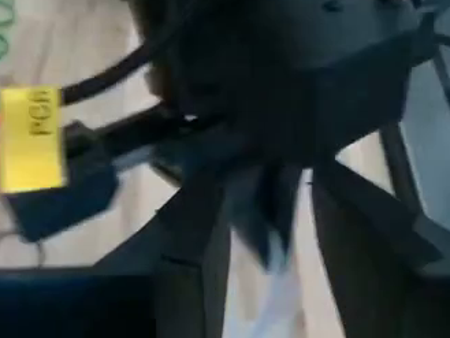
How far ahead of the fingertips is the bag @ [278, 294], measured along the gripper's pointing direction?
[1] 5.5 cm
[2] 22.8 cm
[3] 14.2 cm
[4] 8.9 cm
2
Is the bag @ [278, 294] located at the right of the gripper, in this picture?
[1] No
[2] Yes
2
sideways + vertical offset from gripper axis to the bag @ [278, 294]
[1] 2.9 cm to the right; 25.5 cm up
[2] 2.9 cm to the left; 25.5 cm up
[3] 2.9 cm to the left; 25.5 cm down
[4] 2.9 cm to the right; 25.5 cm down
4
